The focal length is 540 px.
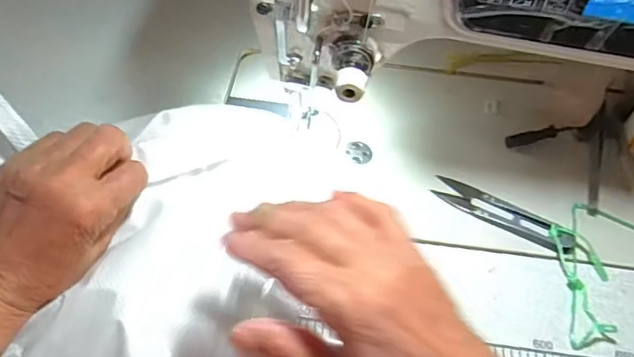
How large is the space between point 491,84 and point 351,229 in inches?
10.45

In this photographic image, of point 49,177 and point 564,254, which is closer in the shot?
point 49,177

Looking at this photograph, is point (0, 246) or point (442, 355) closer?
point (442, 355)

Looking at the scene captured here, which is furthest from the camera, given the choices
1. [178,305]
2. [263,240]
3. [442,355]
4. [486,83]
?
[486,83]

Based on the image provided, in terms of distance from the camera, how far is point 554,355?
328 mm

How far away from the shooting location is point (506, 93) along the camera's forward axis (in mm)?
455

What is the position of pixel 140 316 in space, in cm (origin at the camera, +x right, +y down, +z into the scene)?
(-10.2, 8.0, 31.2)

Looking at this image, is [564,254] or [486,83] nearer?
[564,254]

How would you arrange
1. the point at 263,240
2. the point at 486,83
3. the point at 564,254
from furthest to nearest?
the point at 486,83 → the point at 564,254 → the point at 263,240

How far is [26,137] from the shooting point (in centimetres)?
33.2

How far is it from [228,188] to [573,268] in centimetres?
24.0

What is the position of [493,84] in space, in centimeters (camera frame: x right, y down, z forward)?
(14.9, -8.0, 46.1)

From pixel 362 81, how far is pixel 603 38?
121 millimetres

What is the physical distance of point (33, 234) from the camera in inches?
11.56

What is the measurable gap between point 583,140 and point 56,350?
39.4cm

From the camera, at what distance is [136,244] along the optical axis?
336 millimetres

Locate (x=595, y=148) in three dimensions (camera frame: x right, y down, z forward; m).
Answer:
(0.211, -0.023, 0.414)

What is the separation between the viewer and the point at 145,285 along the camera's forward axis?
0.322 m

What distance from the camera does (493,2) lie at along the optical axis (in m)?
0.266

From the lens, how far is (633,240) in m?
0.380

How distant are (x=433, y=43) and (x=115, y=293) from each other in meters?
0.335

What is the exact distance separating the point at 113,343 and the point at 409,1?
0.817 feet

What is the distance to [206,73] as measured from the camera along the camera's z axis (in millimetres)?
460
